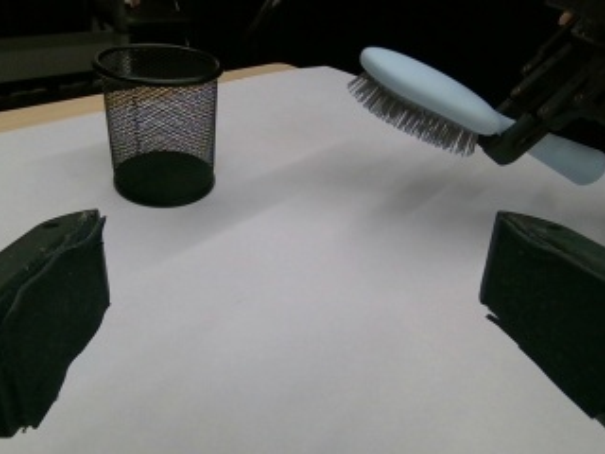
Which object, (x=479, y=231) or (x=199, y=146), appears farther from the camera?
(x=479, y=231)

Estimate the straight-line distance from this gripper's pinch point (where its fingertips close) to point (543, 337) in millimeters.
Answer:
58

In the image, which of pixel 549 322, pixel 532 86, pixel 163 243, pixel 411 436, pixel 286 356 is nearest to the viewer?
pixel 549 322

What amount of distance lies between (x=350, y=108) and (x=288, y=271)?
0.331 m

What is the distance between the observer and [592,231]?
1.262ft

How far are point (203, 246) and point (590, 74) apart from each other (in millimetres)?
288

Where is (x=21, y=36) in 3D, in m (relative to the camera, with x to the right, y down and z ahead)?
(-1.087, -0.737, 1.490)

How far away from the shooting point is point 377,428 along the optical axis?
19.9 cm

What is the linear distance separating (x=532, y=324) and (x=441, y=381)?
0.156m

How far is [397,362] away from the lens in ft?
0.763

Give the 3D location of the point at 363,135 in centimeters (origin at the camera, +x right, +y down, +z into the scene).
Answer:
(6.9, -10.5, 47.8)

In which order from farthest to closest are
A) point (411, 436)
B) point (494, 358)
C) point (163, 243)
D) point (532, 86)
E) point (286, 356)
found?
point (532, 86) > point (163, 243) > point (494, 358) > point (286, 356) > point (411, 436)

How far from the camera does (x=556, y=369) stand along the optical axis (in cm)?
8.3

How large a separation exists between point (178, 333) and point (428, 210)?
242 millimetres

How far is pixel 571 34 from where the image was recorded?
0.318 metres

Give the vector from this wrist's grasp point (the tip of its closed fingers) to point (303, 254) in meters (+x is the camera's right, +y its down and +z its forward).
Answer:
(0.000, 0.017, 0.182)

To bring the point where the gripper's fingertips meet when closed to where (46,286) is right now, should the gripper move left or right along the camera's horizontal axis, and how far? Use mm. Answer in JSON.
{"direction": "left", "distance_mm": 43}

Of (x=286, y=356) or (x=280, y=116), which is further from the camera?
(x=280, y=116)

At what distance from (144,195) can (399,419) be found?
228 mm

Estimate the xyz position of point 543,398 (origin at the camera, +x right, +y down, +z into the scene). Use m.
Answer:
(0.129, 0.092, 0.231)

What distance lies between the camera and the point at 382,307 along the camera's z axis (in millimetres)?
265

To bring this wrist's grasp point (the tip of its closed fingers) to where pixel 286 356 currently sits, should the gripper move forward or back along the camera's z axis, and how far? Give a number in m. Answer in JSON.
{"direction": "forward", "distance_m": 0.111}

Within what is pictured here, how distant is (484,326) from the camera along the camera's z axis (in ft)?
0.875

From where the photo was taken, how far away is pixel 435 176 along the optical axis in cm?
42.4

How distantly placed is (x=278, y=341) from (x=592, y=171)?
0.294 meters

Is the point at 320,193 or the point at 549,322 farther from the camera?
the point at 320,193

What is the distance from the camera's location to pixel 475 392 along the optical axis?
22.6cm
